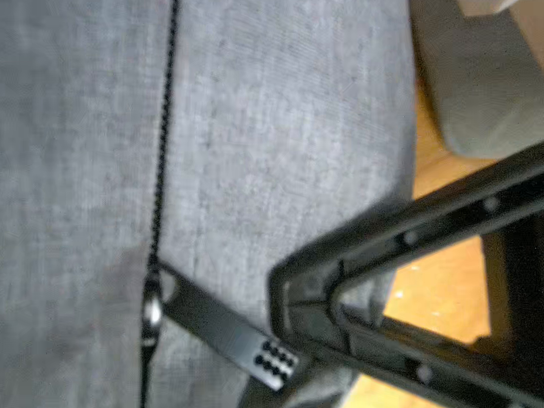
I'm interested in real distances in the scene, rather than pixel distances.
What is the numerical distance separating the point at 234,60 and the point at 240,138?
0.055 ft

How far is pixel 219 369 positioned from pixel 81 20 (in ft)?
0.290

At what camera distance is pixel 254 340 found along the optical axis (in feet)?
0.265

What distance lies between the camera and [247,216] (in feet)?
0.246

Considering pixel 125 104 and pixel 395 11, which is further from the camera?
pixel 395 11

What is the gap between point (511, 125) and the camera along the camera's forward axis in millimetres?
203

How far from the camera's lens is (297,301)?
0.084m

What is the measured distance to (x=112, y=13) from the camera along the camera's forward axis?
2.34 inches

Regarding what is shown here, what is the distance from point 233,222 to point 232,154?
0.054 feet

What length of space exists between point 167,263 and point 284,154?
1.55 inches

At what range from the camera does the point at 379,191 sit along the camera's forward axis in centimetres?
8.6

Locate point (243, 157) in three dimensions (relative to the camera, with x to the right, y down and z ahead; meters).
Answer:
(-0.007, -0.011, 0.072)

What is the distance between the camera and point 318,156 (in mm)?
76

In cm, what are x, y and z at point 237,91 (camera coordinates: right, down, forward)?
(-0.9, -2.5, 6.9)

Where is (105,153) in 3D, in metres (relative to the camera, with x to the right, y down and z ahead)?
(-0.036, -0.010, 0.059)

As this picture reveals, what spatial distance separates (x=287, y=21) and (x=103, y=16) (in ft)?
0.138

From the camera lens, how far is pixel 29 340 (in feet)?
0.186

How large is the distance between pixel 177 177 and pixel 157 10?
0.035 meters

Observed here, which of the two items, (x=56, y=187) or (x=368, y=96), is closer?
(x=56, y=187)

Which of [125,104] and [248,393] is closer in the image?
[125,104]

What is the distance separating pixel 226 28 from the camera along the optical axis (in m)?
0.067
